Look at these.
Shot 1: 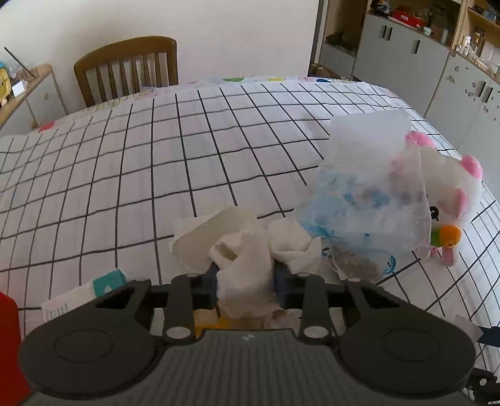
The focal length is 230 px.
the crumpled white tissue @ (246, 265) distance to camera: 12.1 cm
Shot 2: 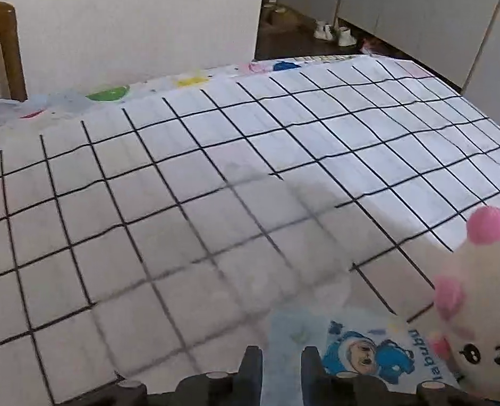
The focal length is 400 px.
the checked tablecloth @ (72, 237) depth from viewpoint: 23.7 cm
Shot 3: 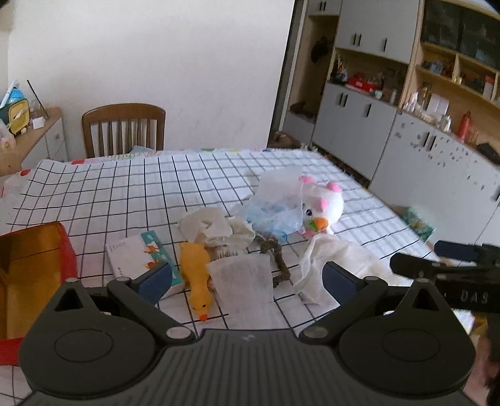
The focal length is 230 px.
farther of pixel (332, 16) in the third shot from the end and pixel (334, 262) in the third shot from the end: Pixel (332, 16) in the third shot from the end
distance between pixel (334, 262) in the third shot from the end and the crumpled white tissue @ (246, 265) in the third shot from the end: 9.4 cm
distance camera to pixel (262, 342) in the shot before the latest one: 19.9 cm
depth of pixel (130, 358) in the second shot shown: 18.6 cm
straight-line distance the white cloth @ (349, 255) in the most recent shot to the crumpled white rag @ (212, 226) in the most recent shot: 22.4 cm
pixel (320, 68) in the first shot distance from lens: 244.2 cm
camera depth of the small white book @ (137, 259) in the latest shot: 29.5 cm
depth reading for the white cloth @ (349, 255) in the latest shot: 34.7 cm
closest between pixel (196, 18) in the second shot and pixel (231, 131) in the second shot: Pixel (231, 131) in the second shot
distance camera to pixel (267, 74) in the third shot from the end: 109.2 cm
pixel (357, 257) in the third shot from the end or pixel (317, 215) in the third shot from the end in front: Pixel (357, 257) in the third shot from the end
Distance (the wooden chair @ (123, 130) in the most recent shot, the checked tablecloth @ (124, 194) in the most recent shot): 83.7 cm
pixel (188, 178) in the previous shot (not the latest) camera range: 28.3 cm
